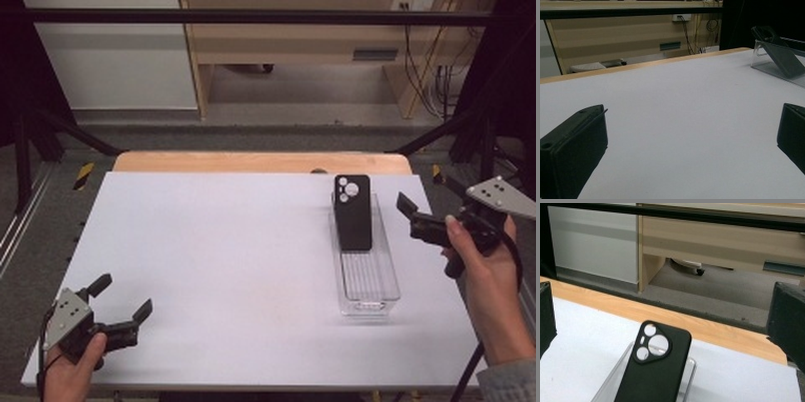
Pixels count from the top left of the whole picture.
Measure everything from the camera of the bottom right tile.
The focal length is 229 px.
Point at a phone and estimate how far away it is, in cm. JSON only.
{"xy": [656, 367], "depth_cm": 30.9}
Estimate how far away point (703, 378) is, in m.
0.373
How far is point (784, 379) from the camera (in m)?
0.370
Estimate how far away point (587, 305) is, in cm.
59.3
